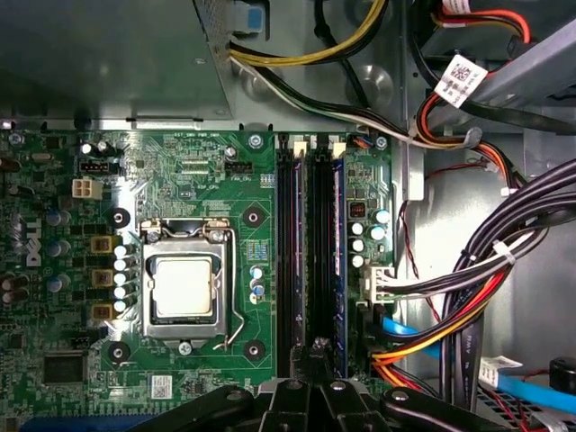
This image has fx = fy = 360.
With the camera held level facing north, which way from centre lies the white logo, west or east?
West.
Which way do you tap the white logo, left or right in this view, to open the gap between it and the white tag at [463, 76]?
Left.
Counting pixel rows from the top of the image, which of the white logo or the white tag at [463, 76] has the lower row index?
The white tag.
